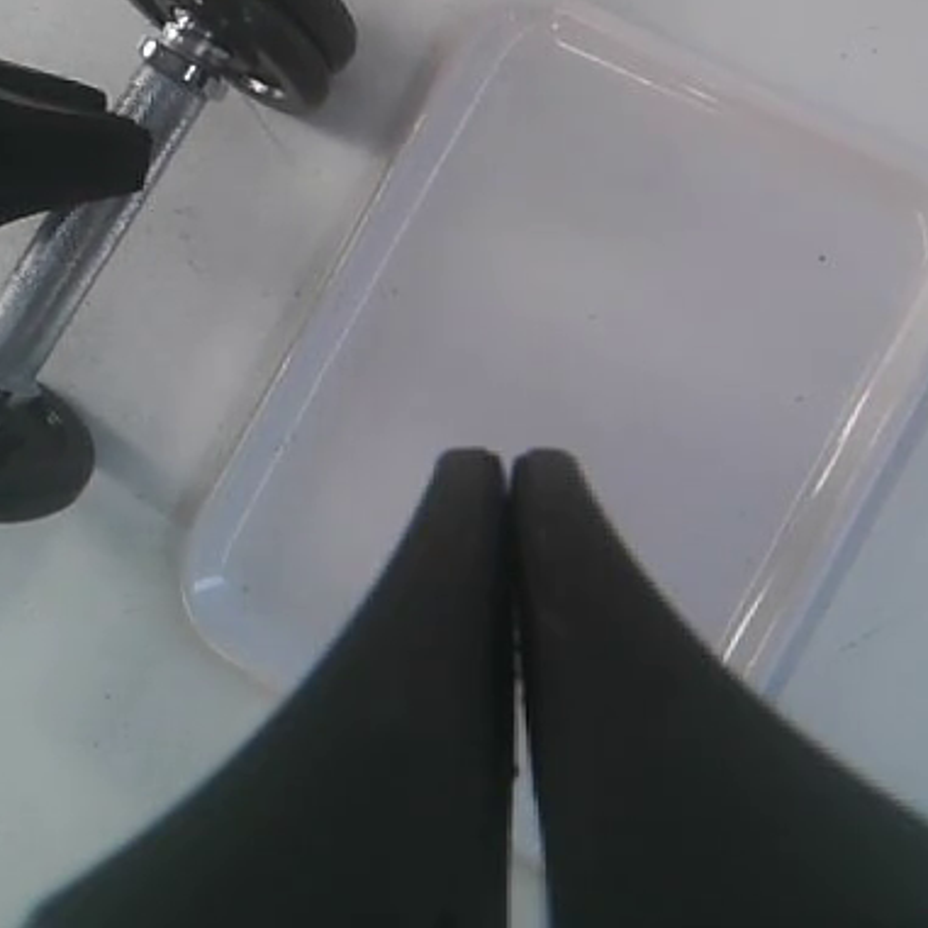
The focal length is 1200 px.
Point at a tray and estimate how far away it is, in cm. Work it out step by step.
Location: (683, 249)
Edge pixels: (330, 278), (836, 555)
Size in pixels = sqrt((836 - 330)^2 + (555 - 278)^2) = 577 px
True size ≈ 20.6 cm
Distance from the camera = focal length * true size / size in pixels = 1200 * 20.6 / 577 = 42.8 cm
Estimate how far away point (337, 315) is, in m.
0.453
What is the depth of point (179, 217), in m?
0.474
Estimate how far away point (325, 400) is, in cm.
44.7
